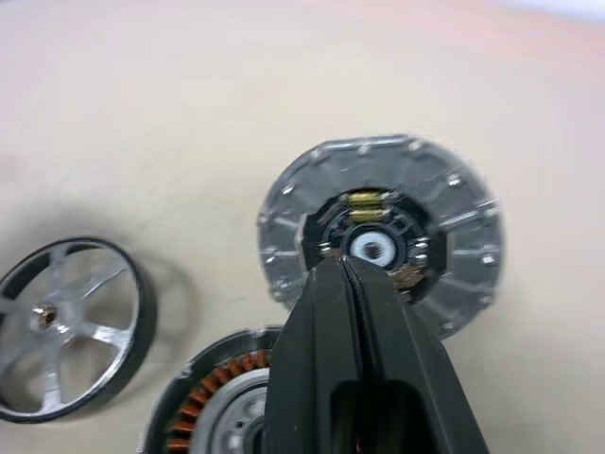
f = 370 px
How far into the scene is the spot at (x=97, y=354), counting from the camera?
[A] 18.3 cm
[B] 11.0 cm
[C] 4.0 cm
[D] 6.7 cm
A
What is the depth value of the spot at (x=51, y=410)?
[A] 48.3 cm
[B] 14.6 cm
[C] 21.8 cm
[D] 32.4 cm
B
Which is nearer to us in this shot, the spot at (x=335, y=197) or the spot at (x=158, y=288)?
[A] the spot at (x=335, y=197)
[B] the spot at (x=158, y=288)
A
